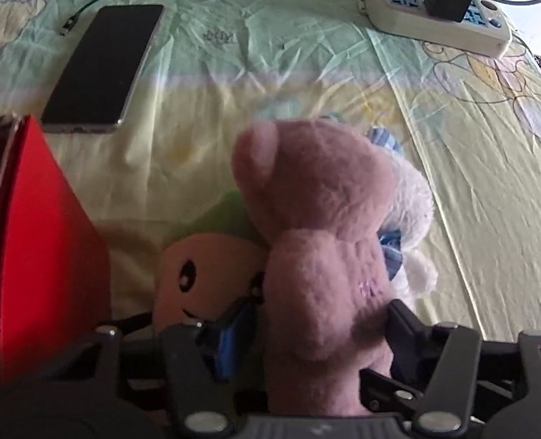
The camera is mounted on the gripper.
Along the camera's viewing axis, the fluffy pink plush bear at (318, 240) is 5 inches out.
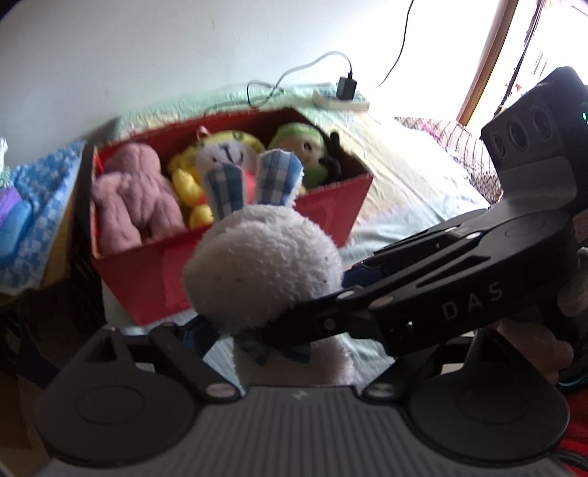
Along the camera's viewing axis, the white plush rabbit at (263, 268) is 5 inches out.
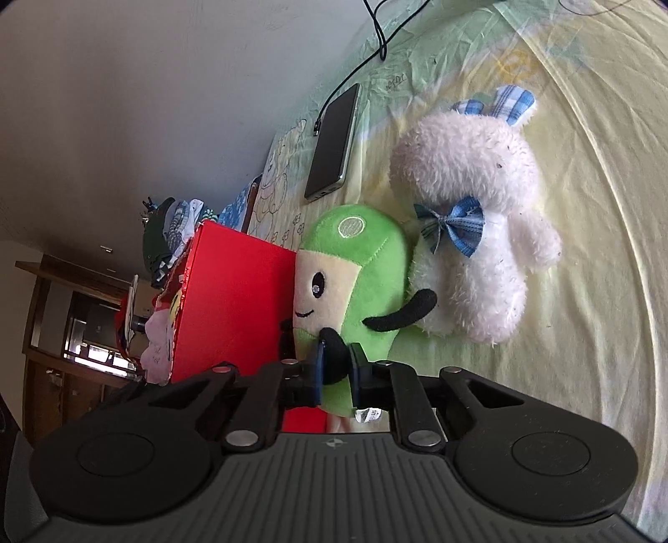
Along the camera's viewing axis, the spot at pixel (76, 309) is 126 inches out.
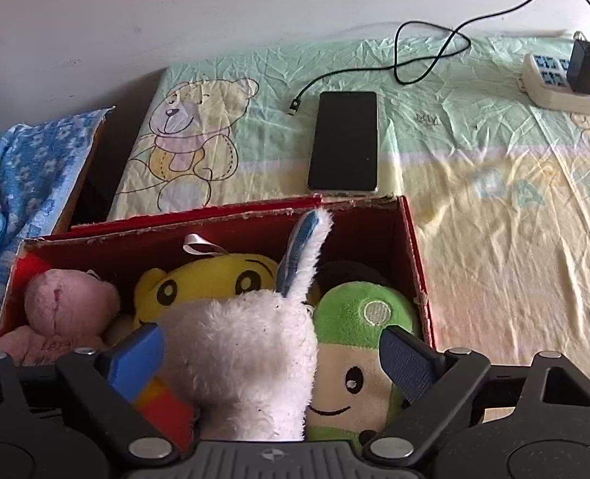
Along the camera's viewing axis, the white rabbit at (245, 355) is 6 inches out.
